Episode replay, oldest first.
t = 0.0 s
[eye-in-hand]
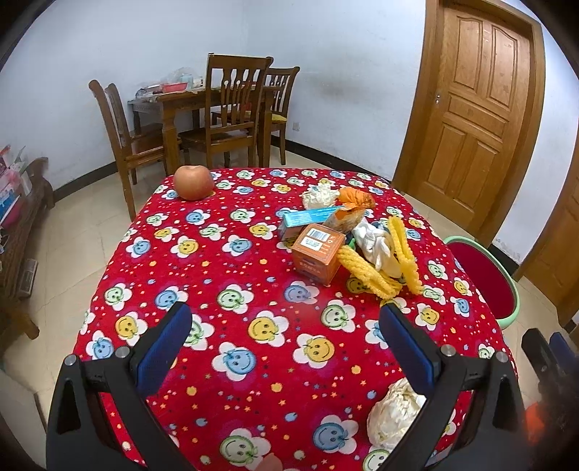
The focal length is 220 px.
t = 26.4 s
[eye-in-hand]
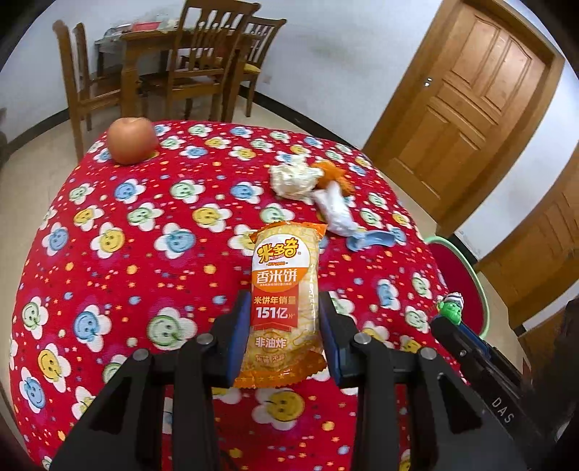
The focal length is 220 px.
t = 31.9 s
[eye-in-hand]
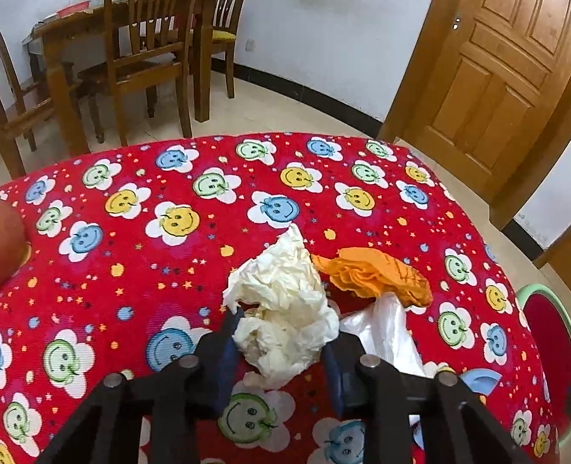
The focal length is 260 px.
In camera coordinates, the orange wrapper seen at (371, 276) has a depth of 11.0 cm.
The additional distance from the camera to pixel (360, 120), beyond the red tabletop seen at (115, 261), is 134.7 cm.
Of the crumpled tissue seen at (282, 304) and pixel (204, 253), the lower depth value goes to the crumpled tissue seen at (282, 304).
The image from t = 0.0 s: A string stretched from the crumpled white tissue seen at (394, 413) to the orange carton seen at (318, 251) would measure 17.0 cm.
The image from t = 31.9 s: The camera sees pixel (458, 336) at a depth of 14.4 cm.
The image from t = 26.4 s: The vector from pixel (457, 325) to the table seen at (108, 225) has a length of 33.7 cm.
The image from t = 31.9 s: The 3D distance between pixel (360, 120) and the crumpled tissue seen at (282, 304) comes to 163.5 cm.
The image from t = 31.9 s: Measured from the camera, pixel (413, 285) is 12.7 cm away.
